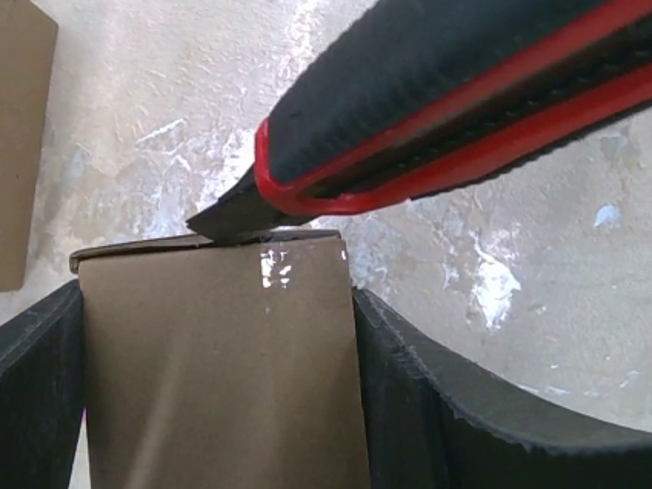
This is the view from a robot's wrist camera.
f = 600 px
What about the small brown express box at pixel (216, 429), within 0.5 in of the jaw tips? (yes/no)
no
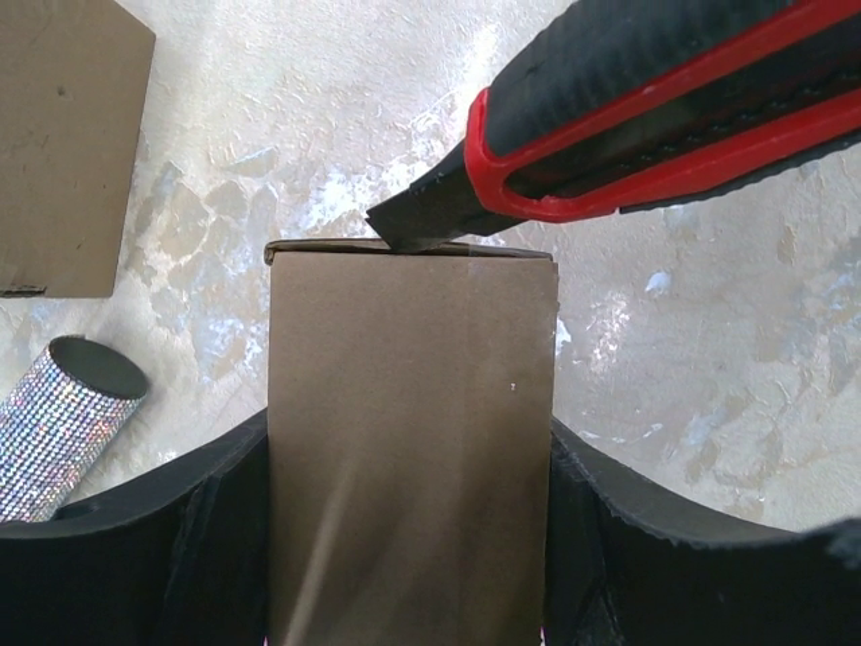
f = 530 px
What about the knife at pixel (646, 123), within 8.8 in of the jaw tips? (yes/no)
yes
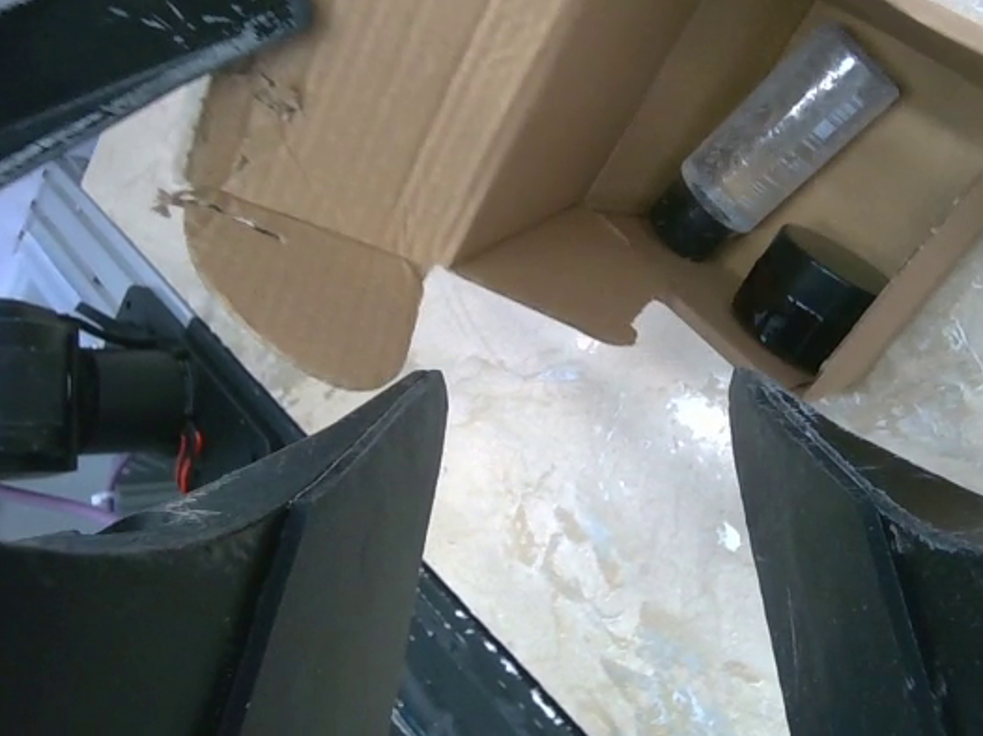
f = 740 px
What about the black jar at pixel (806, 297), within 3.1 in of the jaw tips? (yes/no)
no
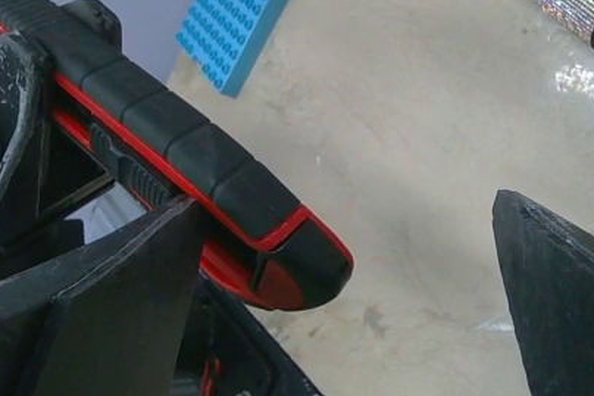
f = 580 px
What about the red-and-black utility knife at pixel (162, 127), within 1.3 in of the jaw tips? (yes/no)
no
